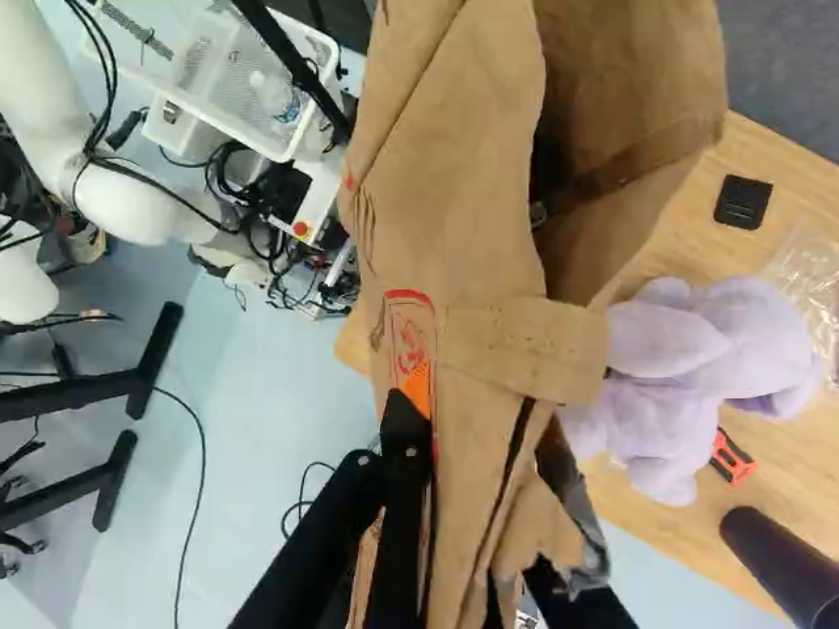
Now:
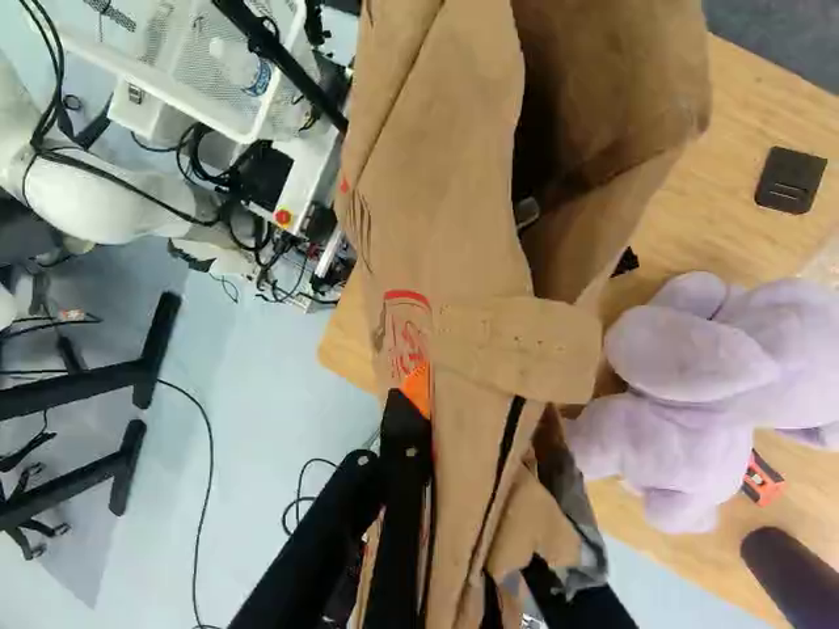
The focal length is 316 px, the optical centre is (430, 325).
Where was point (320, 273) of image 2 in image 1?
[330, 282]
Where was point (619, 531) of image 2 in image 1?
[609, 513]
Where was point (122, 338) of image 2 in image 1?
[120, 348]
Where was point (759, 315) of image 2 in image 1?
[714, 303]
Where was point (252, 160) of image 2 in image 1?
[271, 178]
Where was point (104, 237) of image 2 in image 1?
[144, 238]
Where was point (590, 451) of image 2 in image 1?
[581, 429]
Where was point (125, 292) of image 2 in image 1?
[127, 302]
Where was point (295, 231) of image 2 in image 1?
[310, 242]
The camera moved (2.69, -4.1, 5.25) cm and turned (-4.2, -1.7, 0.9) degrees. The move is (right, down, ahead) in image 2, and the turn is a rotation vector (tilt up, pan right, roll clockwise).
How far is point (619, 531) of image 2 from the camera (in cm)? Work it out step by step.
In image 1: (609, 513)
Lens distortion: small
With the camera's turn undone = (609, 513) rotated by (4.2, 1.7, -0.9) degrees = (617, 483)
Parallax in y = 483 - 531 = -48 px
Pixels from centre = 483 - 325 = 158 px
Depth = (focal length * move down - pixels from centre * move ahead) / parallax = (316 * (-4.1) - 158 * 5.25) / (-48) = (-1295.6 - 829.5) / (-48) = -2125.1 / (-48) = 44.3 cm
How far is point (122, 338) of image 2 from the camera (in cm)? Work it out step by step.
In image 1: (120, 348)
Lens distortion: small
With the camera's turn undone = (120, 348) rotated by (4.2, 1.7, -0.9) degrees = (139, 329)
Parallax in x = 139 - 122 = 17 px
Pixels from centre = 139 - 430 = -291 px
Depth = (focal length * move right - pixels from centre * move ahead) / parallax = (316 * 2.69 - (-291) * 5.25) / 17 = (850.04 - (-1527.75)) / 17 = 2377.79 / 17 = 139.9 cm
